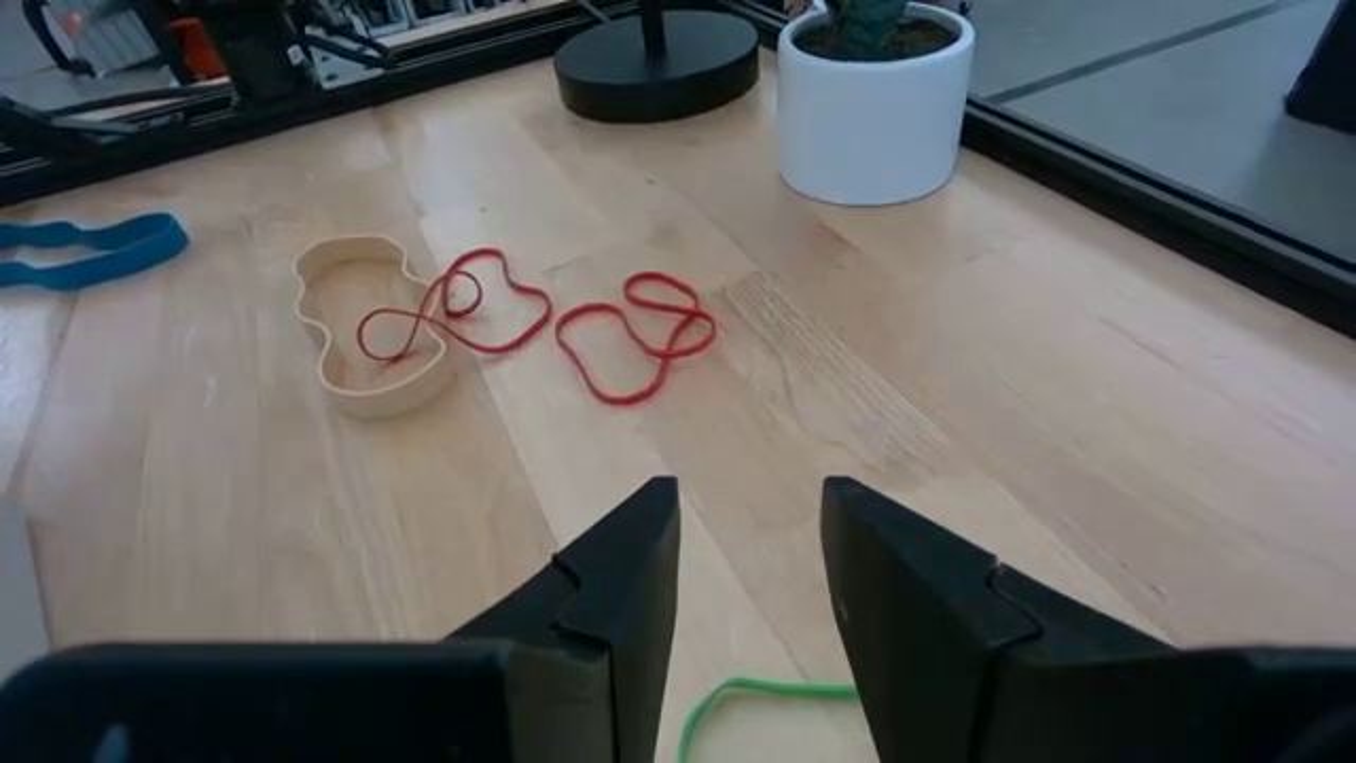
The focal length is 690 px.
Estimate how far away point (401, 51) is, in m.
0.575
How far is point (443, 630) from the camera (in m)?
0.216
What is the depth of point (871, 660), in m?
0.085
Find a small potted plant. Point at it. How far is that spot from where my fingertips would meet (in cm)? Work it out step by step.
Where the fingertips would meet: pixel (747, 503), depth ≈ 10.9 cm
Small potted plant: pixel (873, 54), depth ≈ 34.2 cm
Ahead = object depth - fingertip depth = 34.2 - 10.9 = 23.3 cm
Right of the fingertips ≈ 8.6 cm
Down from the fingertips ≈ -18.5 cm
Straight-line distance = sqrt(ahead^2 + right^2 + down^2) = sqrt(23.3^2 + 8.6^2 + (-18.5)^2) = 31.0 cm
